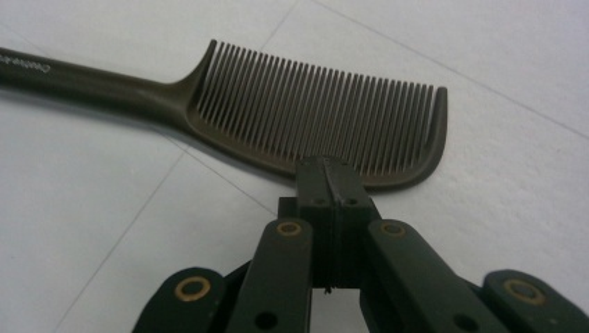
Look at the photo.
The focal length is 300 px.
Range to the comb seen at 313,118? Tell me briefly.
About 0.129 meters from the camera.
quick check: point 252,231 or point 147,60 closer to cam? Answer in a sentence.
Point 252,231 is closer.
Say the depth of point 304,60. Answer in a sentence.
I'd estimate 0.137 meters.
